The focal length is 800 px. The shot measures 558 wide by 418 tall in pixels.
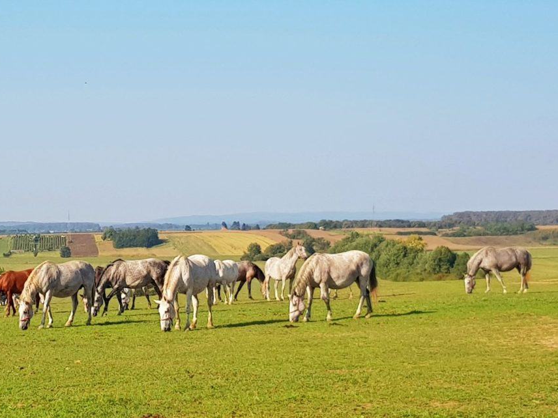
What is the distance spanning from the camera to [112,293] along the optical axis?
32301mm

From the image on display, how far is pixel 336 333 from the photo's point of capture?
910 inches

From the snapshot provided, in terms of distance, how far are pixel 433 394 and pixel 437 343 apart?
249 inches

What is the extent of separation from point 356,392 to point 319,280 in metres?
12.0

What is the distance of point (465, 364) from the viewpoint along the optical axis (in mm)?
17151

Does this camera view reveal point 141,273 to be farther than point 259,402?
Yes

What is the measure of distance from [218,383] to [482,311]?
15124 mm

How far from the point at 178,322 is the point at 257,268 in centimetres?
2035

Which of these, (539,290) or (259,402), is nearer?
(259,402)

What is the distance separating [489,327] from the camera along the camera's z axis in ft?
77.3

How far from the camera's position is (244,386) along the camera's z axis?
1532 centimetres

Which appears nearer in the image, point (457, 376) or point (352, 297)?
point (457, 376)

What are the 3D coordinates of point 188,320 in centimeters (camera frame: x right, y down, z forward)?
(-288, 352, 2547)

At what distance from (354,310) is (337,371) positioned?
1396cm

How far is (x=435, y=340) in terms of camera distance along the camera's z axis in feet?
69.0

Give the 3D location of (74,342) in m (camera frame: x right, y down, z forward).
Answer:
(-5.82, 3.81, 22.87)

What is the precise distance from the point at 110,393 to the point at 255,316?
50.4 ft

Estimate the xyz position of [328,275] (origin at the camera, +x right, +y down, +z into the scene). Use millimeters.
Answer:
(1617, 2197, 26464)

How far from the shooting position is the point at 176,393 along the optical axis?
48.3ft

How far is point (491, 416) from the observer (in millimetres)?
12608

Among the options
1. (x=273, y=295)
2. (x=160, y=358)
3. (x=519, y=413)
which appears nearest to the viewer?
(x=519, y=413)

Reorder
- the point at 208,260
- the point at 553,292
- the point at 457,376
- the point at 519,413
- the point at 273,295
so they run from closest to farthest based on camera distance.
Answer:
the point at 519,413 → the point at 457,376 → the point at 208,260 → the point at 553,292 → the point at 273,295

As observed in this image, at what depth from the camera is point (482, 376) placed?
15784 mm
